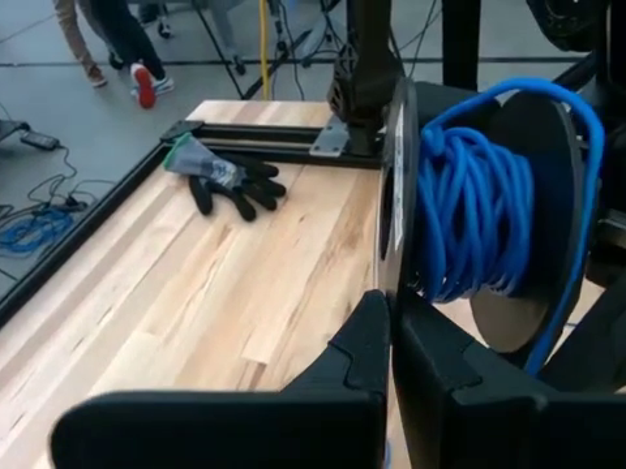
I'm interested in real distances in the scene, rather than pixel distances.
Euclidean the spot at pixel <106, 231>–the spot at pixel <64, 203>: 170.5 cm
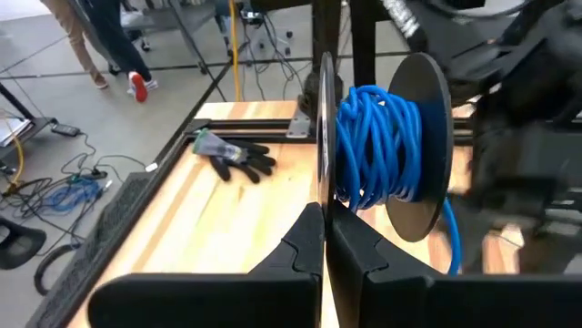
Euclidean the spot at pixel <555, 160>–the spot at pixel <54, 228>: 223.5 cm
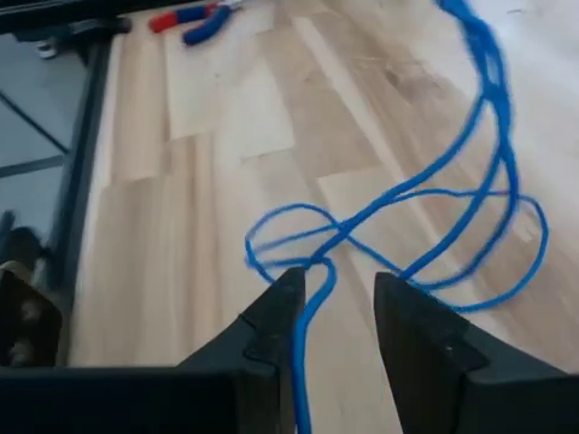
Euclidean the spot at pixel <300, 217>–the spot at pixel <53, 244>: 14.2 cm
